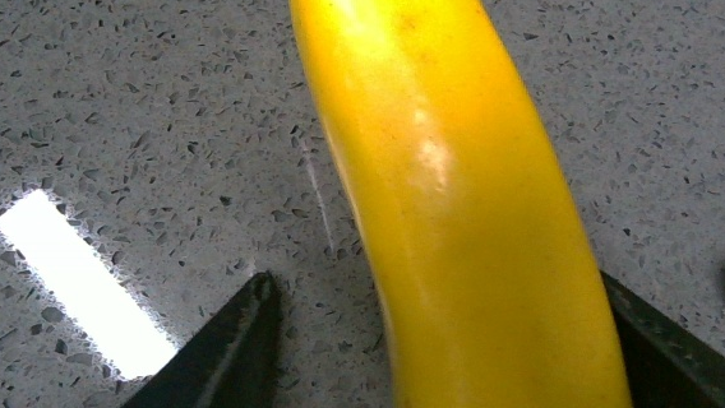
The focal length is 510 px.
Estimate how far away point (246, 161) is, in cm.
11.3
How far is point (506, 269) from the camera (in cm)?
7.2
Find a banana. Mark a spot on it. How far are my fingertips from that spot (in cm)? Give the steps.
Where the fingertips would meet: at (404, 283), depth: about 10.0 cm
Banana: at (428, 112), depth: about 7.6 cm
Forward = object depth - fingertip depth = 7.6 - 10.0 = -2.4 cm
Right of the fingertips: about 0.2 cm
Down from the fingertips: about -3.1 cm
Total distance = sqrt(forward^2 + right^2 + down^2) = sqrt((-2.4)^2 + 0.2^2 + (-3.1)^2) = 3.9 cm
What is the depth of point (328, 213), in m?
0.113
